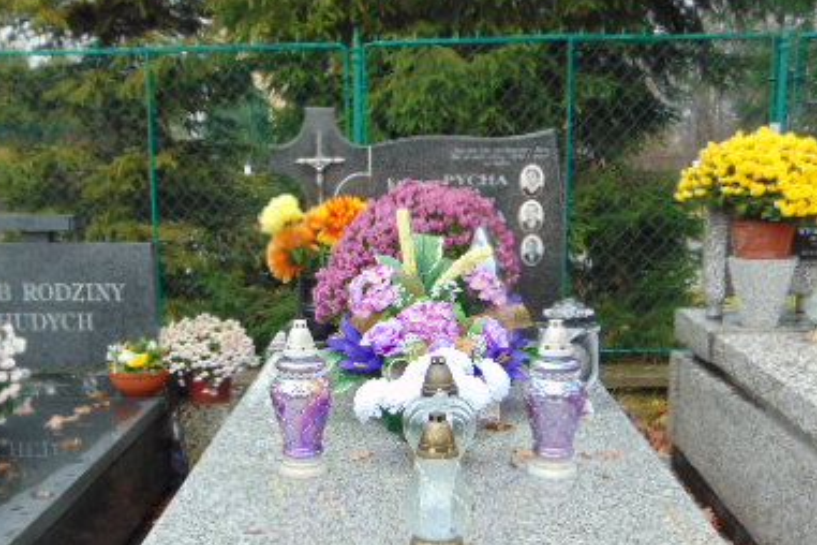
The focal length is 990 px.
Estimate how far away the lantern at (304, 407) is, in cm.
205.7
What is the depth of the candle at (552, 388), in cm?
203.4
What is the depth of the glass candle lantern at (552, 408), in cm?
203.4
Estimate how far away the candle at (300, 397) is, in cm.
205.7
